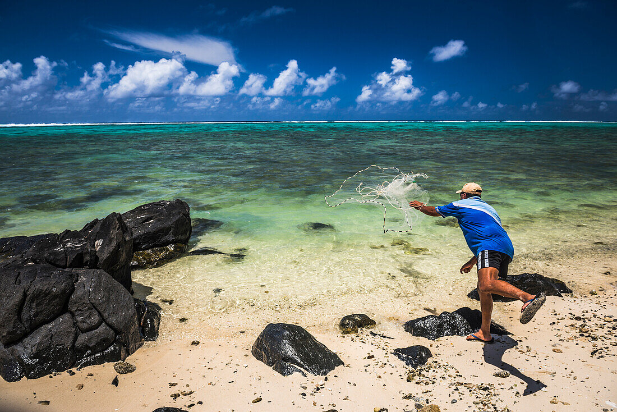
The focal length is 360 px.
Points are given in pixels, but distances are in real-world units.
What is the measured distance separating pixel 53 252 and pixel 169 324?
1.67 m

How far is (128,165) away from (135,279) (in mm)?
17249

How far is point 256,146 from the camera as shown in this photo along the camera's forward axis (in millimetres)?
34719

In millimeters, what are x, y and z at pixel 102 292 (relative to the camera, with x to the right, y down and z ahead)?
(-2318, 974, 4043)

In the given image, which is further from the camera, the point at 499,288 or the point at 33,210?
the point at 33,210

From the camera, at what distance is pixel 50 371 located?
366 cm

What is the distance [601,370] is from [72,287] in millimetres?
5575

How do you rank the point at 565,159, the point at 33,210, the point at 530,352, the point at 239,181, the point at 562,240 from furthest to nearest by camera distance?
the point at 565,159 → the point at 239,181 → the point at 33,210 → the point at 562,240 → the point at 530,352

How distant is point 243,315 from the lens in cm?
509

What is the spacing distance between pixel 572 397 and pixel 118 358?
4.50 metres

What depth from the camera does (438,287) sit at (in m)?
5.96

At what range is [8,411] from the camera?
127 inches

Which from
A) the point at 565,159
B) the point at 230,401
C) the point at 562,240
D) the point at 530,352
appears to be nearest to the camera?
the point at 230,401

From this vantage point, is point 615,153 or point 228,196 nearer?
point 228,196

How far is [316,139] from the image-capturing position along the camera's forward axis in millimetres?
43875

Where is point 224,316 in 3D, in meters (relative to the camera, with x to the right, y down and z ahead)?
(-1.19, 1.56, 5.05)

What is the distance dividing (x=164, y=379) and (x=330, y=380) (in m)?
1.70

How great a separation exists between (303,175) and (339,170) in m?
2.52

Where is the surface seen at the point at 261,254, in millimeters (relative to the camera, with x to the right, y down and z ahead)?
(-971, 1006, 7457)

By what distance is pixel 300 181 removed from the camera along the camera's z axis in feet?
51.4

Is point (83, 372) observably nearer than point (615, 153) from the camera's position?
Yes

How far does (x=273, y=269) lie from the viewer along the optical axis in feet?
22.1

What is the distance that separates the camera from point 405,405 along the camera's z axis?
3266 mm
